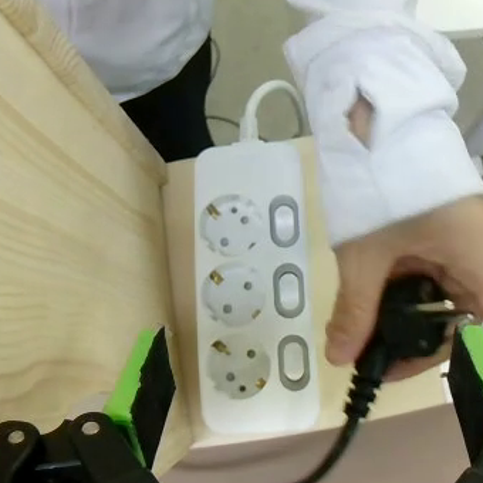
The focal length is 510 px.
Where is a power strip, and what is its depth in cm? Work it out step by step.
Location: (254, 313)
Endpoints: (241, 142), (262, 433)
Span in the image = sqrt((262 - 241)^2 + (433 - 142)^2) = 292 px
Physical span: about 17.6 cm
Distance = focal length * physical span / span in the image = 510 * 17.6 / 292 = 30.7 cm
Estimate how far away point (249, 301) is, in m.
0.297
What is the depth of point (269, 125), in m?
1.438
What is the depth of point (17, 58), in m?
0.165
